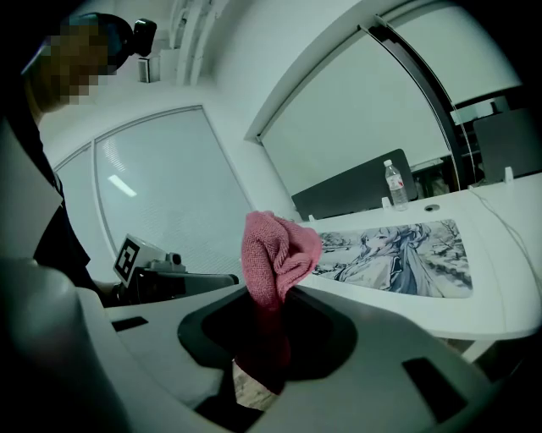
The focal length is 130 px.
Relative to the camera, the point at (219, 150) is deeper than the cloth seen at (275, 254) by 103 cm.
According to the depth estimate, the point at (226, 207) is 107 cm from the camera.
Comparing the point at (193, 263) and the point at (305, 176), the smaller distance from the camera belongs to the point at (193, 263).
